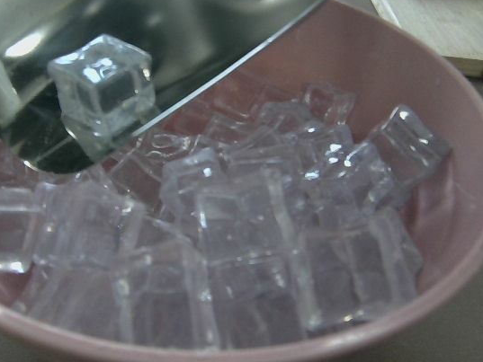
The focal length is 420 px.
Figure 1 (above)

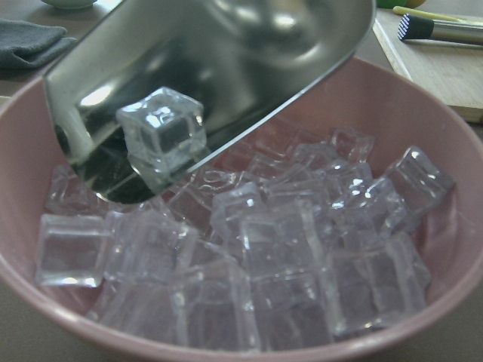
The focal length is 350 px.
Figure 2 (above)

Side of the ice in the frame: left.
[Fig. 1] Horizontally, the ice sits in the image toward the left.
